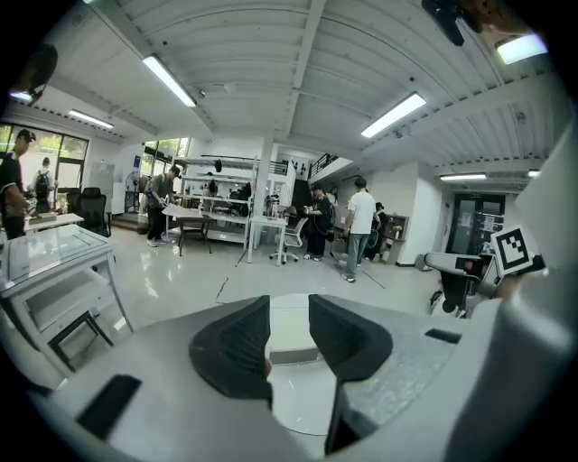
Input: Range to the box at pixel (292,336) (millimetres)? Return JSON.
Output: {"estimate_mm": 281}
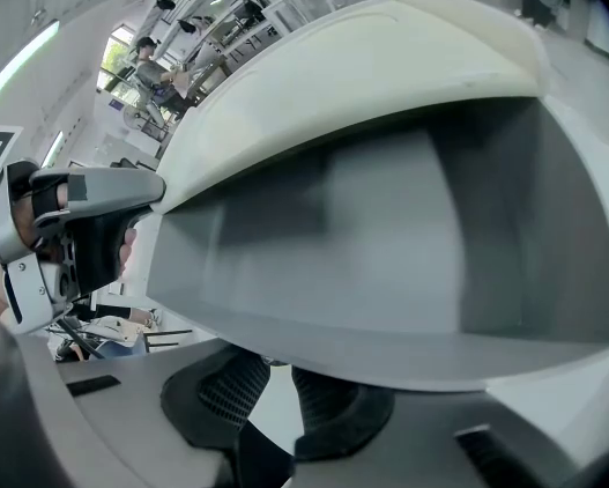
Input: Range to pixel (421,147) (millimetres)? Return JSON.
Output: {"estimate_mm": 103}
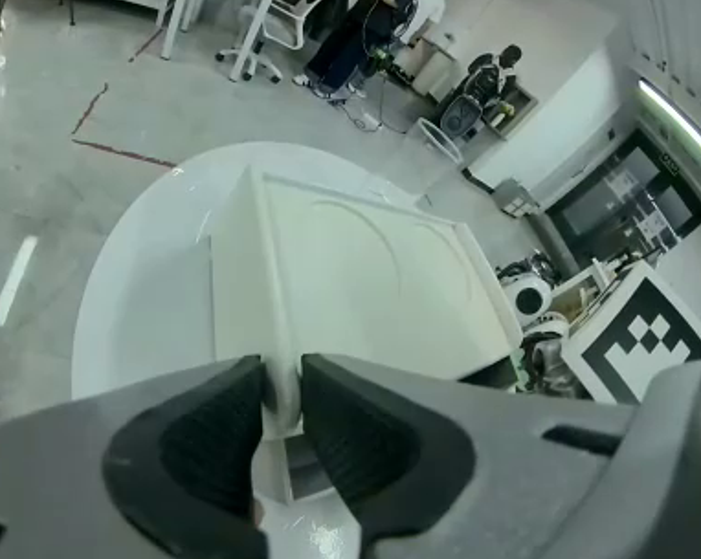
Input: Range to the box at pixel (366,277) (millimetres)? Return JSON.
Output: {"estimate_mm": 167}
